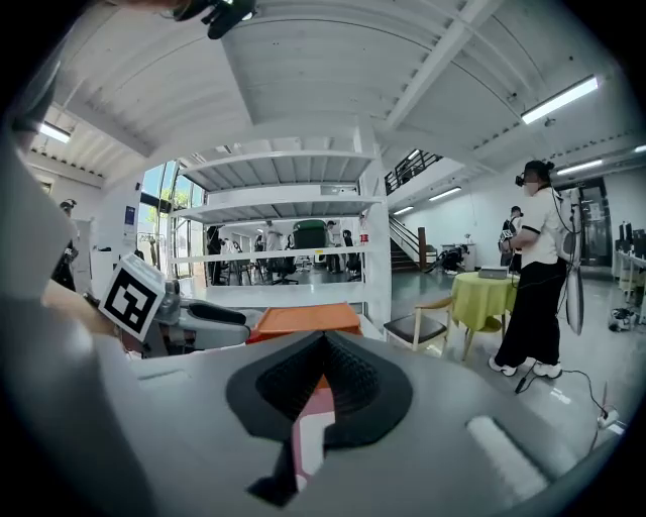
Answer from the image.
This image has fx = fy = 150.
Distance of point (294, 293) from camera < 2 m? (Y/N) Y.
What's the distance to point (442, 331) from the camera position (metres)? About 0.839 m.
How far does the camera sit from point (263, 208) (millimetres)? About 1297 mm.
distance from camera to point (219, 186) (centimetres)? About 148.8 cm.
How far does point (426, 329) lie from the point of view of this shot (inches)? About 35.0 in.
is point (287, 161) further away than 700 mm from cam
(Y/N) Y.
